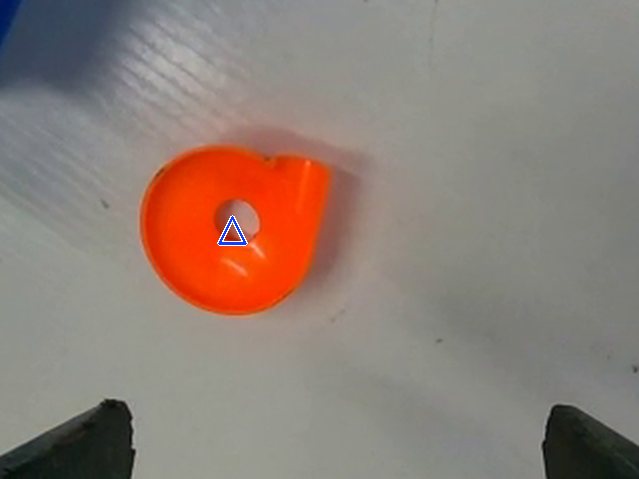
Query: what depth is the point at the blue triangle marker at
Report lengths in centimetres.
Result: 22.5
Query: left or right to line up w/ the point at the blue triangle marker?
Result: left
